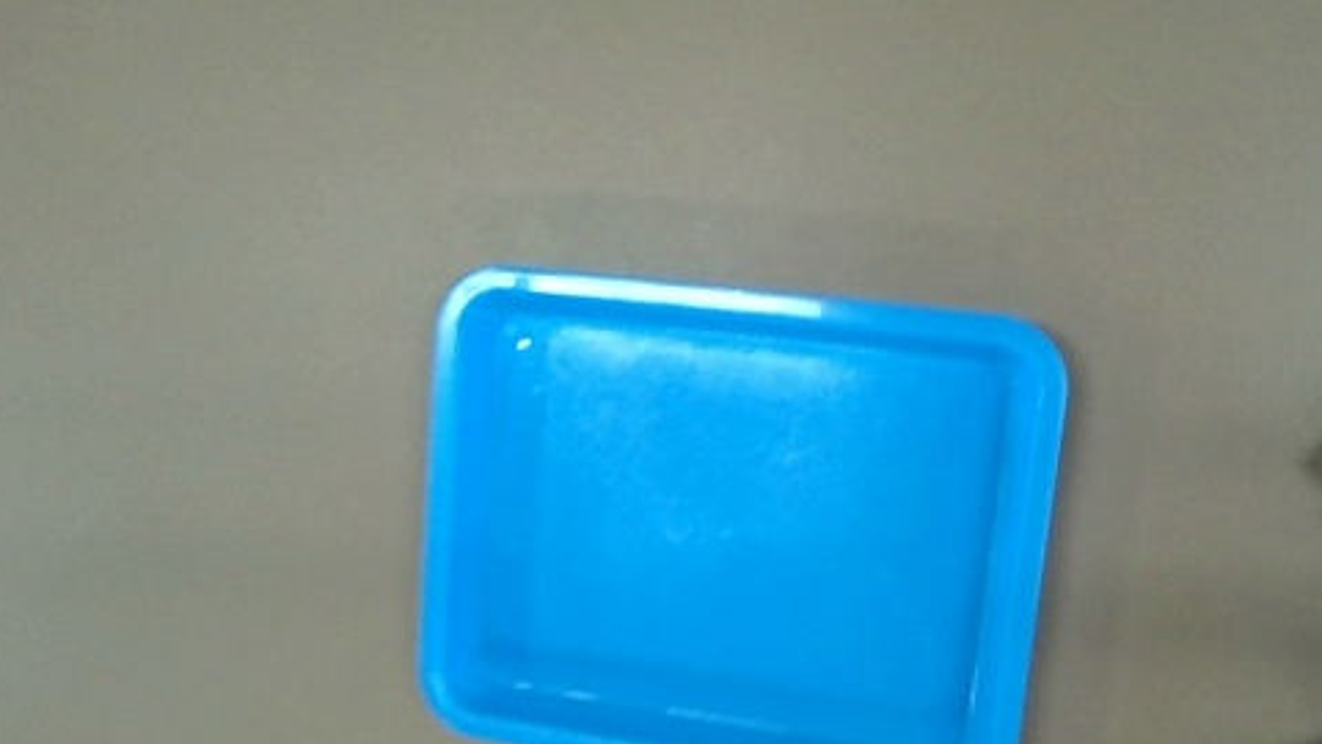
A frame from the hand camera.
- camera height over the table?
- 56.7cm.
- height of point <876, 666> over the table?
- 0.0cm.
